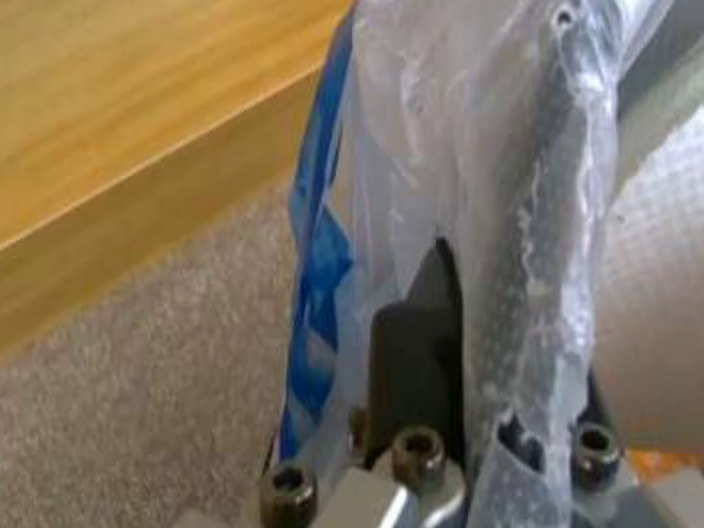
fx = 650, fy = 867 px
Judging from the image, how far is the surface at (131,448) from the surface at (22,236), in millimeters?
~106 millimeters
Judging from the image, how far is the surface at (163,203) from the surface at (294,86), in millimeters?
~91 millimeters
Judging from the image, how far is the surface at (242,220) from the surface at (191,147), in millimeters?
~72 millimeters
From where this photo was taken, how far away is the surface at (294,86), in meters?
~0.393 meters
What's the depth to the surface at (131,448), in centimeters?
~37.0 centimeters
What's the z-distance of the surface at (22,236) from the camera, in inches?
~12.6 inches
